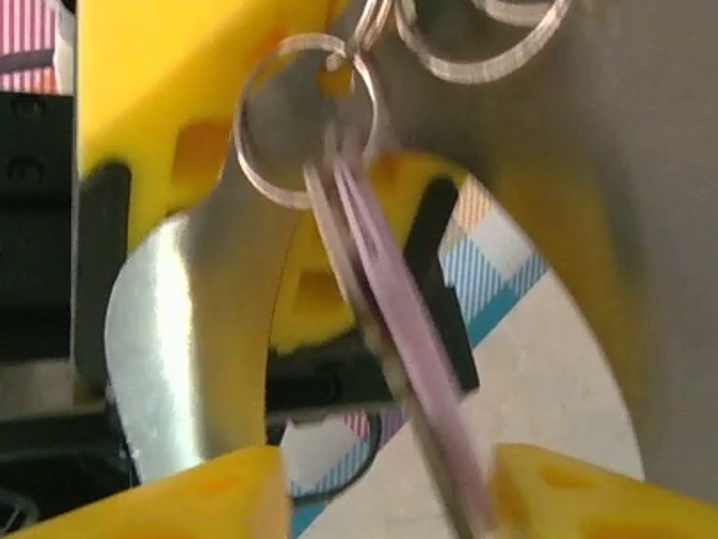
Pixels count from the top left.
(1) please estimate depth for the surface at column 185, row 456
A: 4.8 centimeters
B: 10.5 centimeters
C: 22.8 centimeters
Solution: B: 10.5 centimeters
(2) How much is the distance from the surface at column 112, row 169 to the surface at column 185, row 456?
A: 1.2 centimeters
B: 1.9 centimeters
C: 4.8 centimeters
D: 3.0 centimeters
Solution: C: 4.8 centimeters
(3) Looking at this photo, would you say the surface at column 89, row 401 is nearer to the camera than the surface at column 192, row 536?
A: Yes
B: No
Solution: B: No
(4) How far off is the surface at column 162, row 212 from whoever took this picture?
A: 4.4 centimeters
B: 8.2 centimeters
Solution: B: 8.2 centimeters
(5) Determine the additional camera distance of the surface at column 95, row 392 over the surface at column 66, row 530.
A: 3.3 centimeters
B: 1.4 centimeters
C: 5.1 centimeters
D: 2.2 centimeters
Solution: C: 5.1 centimeters
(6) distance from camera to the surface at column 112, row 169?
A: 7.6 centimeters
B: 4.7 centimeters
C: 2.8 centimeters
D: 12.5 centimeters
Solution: A: 7.6 centimeters
